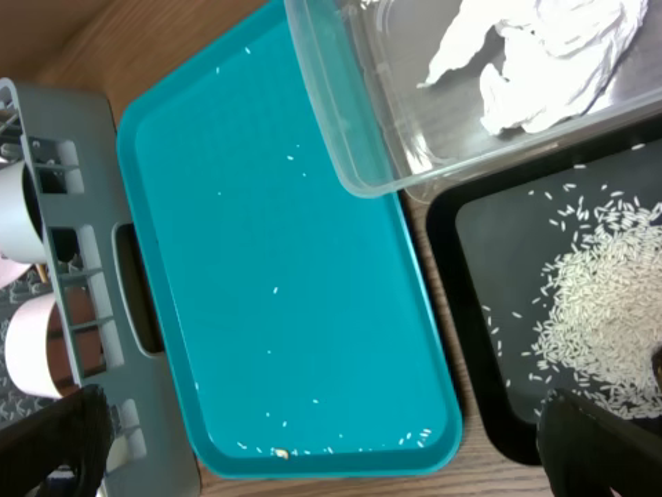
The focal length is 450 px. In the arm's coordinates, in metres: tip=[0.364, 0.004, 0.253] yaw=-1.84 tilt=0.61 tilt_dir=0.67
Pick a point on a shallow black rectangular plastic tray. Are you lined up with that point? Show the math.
Shallow black rectangular plastic tray: pixel (494, 239)
Where the gripper would land if lowered straight down: (502, 269)
Offset right in the image ≈ -0.006 m
Offset up in the image ≈ 0.021 m
Image right, in the arm's axes = (cos(yaw), sin(yaw)) = (cos(-1.84), sin(-1.84)) = (-0.266, -0.964)
Image up, in the arm's axes = (-sin(yaw), cos(yaw)) = (0.964, -0.266)
Move = offset right × image right + offset up × image up = -0.006 × (-0.266, -0.964) + 0.021 × (0.964, -0.266) = (0.022, 0.000) m
New position = tip + move = (0.364, 0.004) + (0.022, 0.000) = (0.386, 0.004) m
Length of the move = √(0.022² + 0.000²) = 0.022 m
Lined up (within 0.02 m)? 0.022 ≥ 0.02, so no
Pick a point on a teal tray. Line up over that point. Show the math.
Teal tray: pixel (304, 349)
Where the gripper would land if lowered straight down: (502, 269)
Offset right in the image ≈ -0.168 m
Offset up in the image ≈ -0.087 m
Image right, in the arm's axes = (cos(yaw), sin(yaw)) = (cos(-1.84), sin(-1.84)) = (-0.266, -0.964)
Image up, in the arm's axes = (-sin(yaw), cos(yaw)) = (0.964, -0.266)
Move = offset right × image right + offset up × image up = -0.168 × (-0.266, -0.964) + (-0.087) × (0.964, -0.266) = (-0.039, 0.185) m
New position = tip + move = (0.364, 0.004) + (-0.039, 0.185) = (0.325, 0.189) m
Length of the move = √((-0.039)² + 0.185²) = 0.189 m
Already lined up (within 0.02 m)? 0.189 ≥ 0.02, so no
